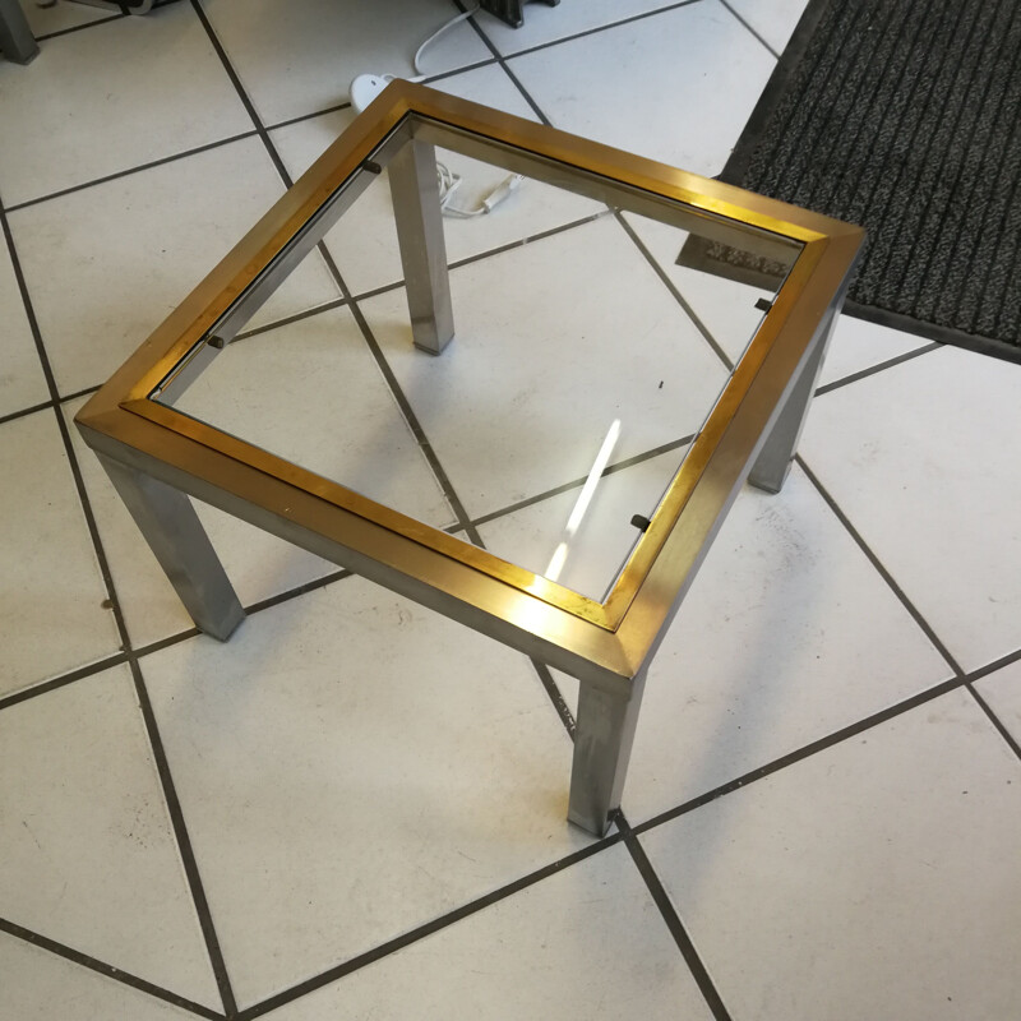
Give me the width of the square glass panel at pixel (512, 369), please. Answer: I'd say 1.6 feet.
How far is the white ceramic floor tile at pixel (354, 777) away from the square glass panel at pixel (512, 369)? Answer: It's about 1.2 feet.
